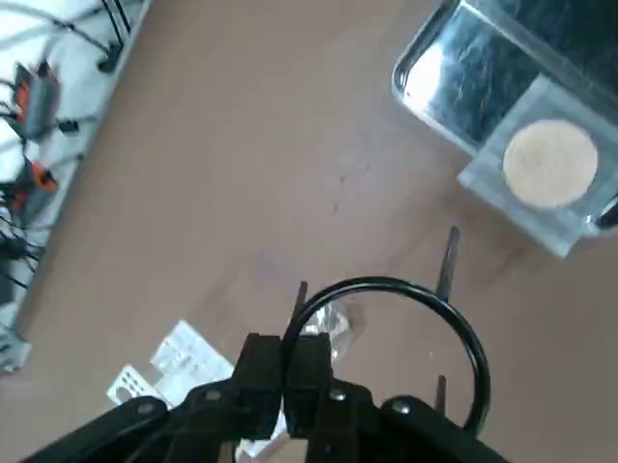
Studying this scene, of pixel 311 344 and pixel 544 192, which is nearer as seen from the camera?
pixel 311 344

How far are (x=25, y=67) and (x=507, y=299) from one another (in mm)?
693

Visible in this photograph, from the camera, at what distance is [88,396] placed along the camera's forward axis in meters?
0.665

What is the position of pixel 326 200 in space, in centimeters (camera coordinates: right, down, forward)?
(1.8, -4.2, 44.2)

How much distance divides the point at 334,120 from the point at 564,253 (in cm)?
26.7

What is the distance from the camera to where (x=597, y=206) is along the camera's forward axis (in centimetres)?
35.0

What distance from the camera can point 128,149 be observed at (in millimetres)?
508

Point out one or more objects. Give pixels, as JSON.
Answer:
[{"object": "black wire stand", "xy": [415, 319]}]

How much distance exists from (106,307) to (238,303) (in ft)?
0.799

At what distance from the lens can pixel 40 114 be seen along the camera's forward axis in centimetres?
52.9

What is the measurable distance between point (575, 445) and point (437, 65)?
0.450 metres

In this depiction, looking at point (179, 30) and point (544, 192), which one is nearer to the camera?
point (544, 192)

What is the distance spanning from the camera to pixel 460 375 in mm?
445

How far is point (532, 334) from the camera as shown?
40.9 cm

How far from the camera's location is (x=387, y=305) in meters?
0.451

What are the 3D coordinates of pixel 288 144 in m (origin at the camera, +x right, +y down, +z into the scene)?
(-0.028, -0.107, 0.439)

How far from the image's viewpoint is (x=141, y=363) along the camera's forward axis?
601 mm
